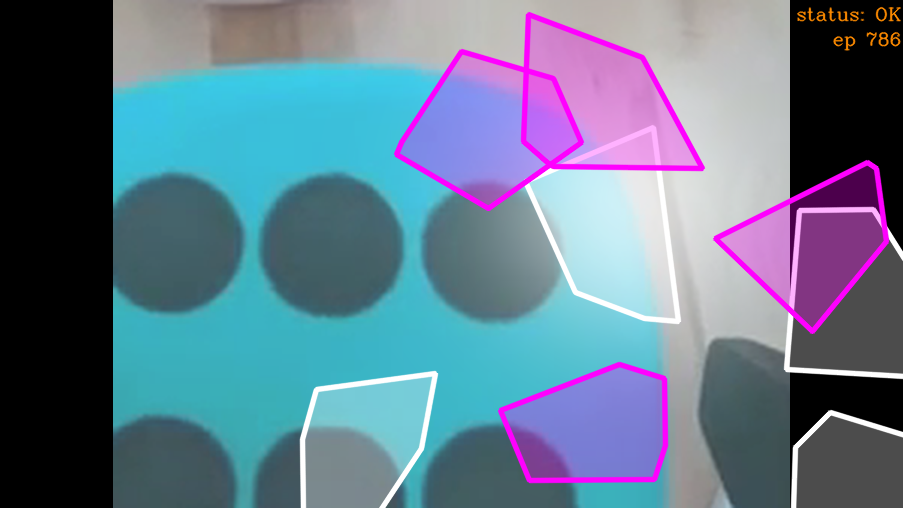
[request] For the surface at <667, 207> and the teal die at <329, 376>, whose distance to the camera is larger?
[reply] The surface at <667, 207>
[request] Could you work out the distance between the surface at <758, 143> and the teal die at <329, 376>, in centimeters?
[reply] Approximately 23.0 centimeters
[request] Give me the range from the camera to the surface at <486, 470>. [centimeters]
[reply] Approximately 11.5 centimeters
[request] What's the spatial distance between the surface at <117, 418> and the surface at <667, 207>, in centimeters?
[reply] Approximately 22.2 centimeters
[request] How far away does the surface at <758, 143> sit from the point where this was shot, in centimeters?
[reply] Approximately 31.4 centimeters
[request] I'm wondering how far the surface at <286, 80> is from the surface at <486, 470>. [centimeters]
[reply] Approximately 5.3 centimeters
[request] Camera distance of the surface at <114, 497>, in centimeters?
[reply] Approximately 10.6 centimeters
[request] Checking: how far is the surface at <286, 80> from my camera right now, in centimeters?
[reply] Approximately 12.3 centimeters
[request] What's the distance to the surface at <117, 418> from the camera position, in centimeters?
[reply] Approximately 10.8 centimeters
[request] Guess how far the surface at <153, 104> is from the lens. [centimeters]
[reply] Approximately 11.9 centimeters
